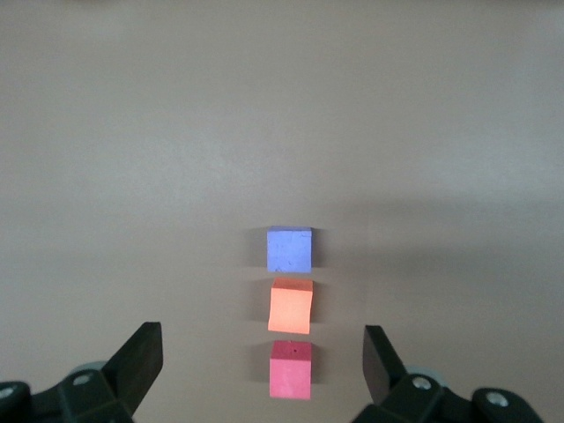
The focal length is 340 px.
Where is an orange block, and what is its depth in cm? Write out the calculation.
Location: (291, 294)
Edge pixels: (288, 331), (293, 279)
Size in pixels = √((293 - 288)² + (331 - 279)²) = 52 px
True size ≈ 7.7 cm
Distance from the camera = focal length × true size / size in pixels = 340 × 7.7 / 52 = 50.3 cm
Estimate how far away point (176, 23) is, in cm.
51.9
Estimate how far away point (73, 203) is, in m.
0.553
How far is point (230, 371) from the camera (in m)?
0.559
